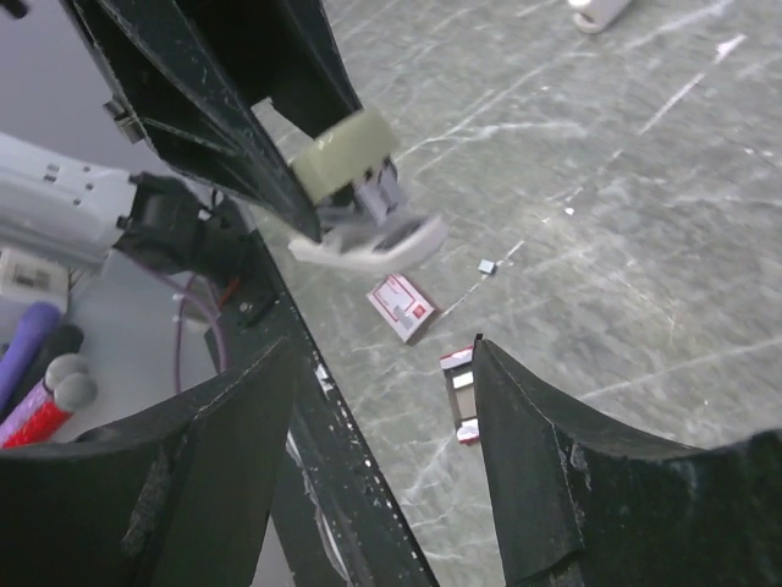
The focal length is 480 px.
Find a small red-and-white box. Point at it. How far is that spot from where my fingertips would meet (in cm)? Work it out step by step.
Where the fingertips would meet: at (382, 350), depth ≈ 14.9 cm
Small red-and-white box: at (402, 306), depth ≈ 42.5 cm
Forward = object depth − fingertip depth = 42.5 − 14.9 = 27.6 cm
Right of the fingertips ≈ 0.8 cm
Down from the fingertips ≈ -0.5 cm
Total distance = √(forward² + right² + down²) = √(27.6² + 0.8² + (-0.5)²) = 27.6 cm
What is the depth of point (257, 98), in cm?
21.2
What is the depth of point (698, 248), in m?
0.321
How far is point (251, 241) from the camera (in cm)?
58.5
